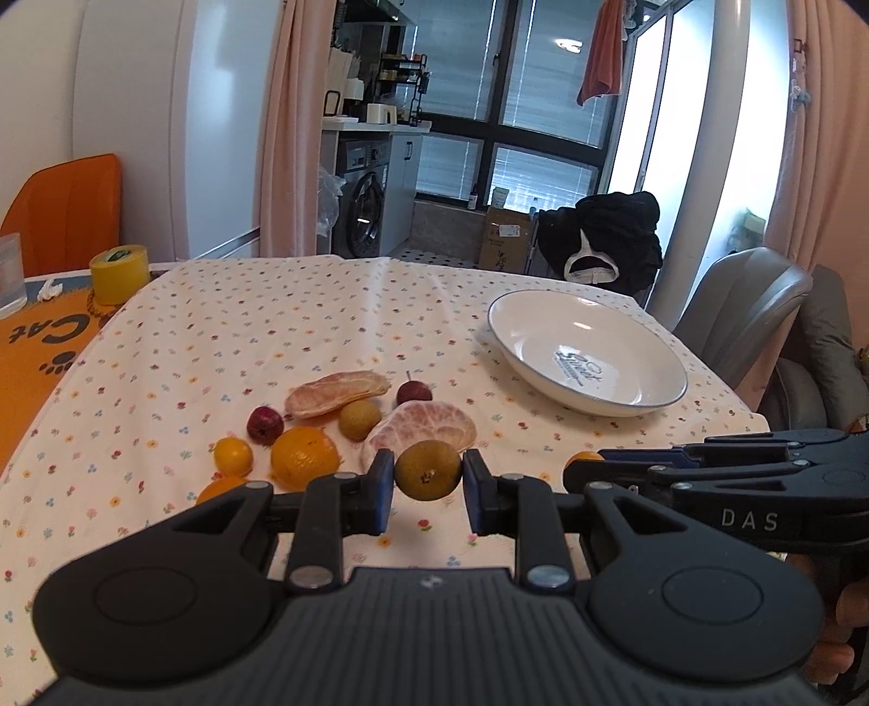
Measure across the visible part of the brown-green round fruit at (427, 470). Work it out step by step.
Actual size ≈ 2.1 cm
Edges: (427, 440), (427, 500)
Apparent size = 500 - 440 = 60 px
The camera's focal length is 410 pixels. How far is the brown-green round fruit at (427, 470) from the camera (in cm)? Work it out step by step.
Depth = focal length * actual size / apparent size = 410 * 2.1 / 60 = 14.3 cm
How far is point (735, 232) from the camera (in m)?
1.06
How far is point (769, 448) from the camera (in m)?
0.15
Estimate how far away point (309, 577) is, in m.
0.06
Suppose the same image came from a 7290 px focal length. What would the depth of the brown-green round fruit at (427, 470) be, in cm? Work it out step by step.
Depth = focal length * actual size / apparent size = 7290 * 2.1 / 60 = 255.2 cm
